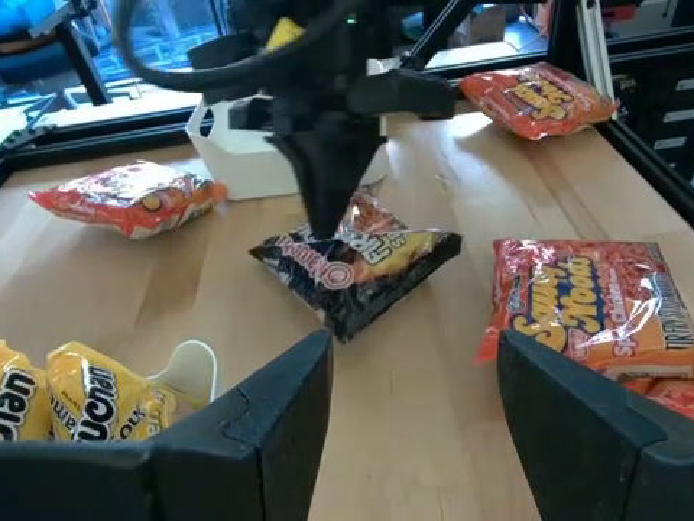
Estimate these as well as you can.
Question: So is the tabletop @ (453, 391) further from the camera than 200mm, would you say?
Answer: yes

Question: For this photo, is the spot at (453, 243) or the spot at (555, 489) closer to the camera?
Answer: the spot at (555, 489)

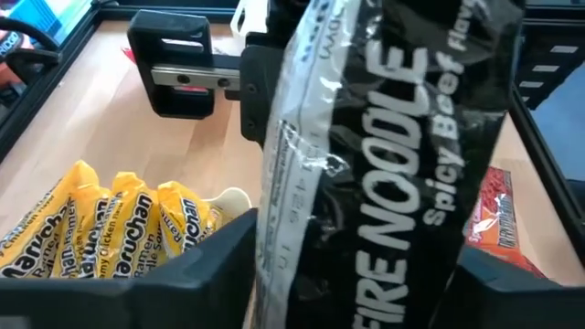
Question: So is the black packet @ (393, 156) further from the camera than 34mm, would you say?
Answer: yes

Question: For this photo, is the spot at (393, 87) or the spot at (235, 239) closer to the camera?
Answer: the spot at (393, 87)

